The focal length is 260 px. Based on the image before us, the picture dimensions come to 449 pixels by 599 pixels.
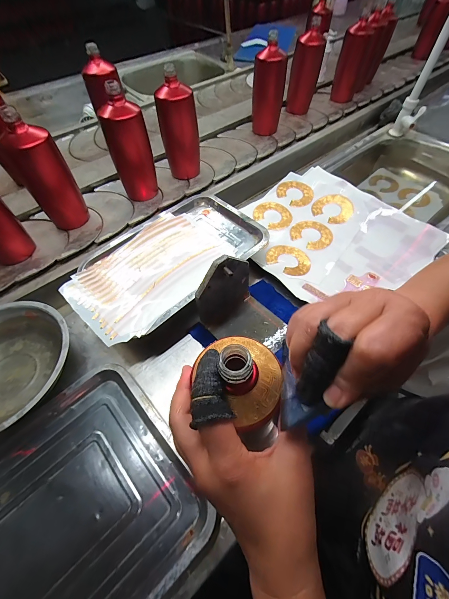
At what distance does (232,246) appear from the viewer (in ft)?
1.554

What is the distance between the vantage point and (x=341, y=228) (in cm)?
55.0

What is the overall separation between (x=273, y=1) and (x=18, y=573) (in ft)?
10.143

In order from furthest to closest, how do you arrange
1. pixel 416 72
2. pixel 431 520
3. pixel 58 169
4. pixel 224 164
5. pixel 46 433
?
1. pixel 416 72
2. pixel 224 164
3. pixel 58 169
4. pixel 46 433
5. pixel 431 520

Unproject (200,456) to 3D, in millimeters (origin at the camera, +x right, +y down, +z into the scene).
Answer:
(-17, 109, 183)

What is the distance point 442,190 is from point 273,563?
922 mm

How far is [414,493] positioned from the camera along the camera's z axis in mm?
212

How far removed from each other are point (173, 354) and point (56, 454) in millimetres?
192

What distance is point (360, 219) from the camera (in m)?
0.554

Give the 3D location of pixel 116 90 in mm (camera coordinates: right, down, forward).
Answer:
(-193, -372, 467)

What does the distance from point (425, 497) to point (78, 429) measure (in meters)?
0.382

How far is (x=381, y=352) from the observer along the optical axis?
138 mm

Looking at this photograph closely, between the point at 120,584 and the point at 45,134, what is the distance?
0.634 metres

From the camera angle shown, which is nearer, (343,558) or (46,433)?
(343,558)

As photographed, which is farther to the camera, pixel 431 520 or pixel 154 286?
pixel 154 286

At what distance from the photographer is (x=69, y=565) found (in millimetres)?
280

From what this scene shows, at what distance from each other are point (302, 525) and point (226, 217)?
0.465m

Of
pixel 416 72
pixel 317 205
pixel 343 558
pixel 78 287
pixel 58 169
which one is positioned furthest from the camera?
pixel 416 72

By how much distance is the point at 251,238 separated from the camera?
47.8 cm

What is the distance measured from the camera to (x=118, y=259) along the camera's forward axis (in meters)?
0.465

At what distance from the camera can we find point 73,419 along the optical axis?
0.360 m

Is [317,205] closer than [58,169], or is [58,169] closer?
[58,169]

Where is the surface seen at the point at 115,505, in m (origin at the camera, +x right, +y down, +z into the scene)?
(-0.128, 0.241, 0.306)
